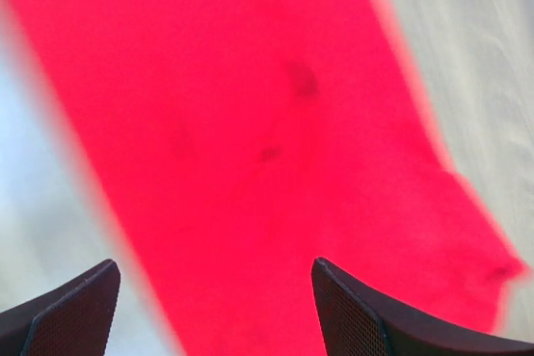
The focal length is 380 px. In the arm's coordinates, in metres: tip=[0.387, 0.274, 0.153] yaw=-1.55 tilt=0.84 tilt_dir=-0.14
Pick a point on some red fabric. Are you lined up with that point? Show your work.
Red fabric: at (246, 120)
Where the gripper would land, going straight down: (187, 237)
Gap right in the image ≈ 0.046 m
Gap up in the image ≈ 0.087 m
Image right, in the arm's axes = (cos(yaw), sin(yaw)) = (cos(-1.55), sin(-1.55)) = (0.021, -1.000)
Image up, in the arm's axes = (-sin(yaw), cos(yaw)) = (1.000, 0.021)
Move = gap right × image right + gap up × image up = 0.046 × (0.021, -1.000) + 0.087 × (1.000, 0.021) = (0.088, -0.044) m
New position = tip + move = (0.387, 0.274) + (0.088, -0.044) = (0.475, 0.230) m
Distance to move = √(0.088² + (-0.044)²) = 0.098 m
Lined up (within 0.02 m)? 0.098 ≥ 0.02, so no
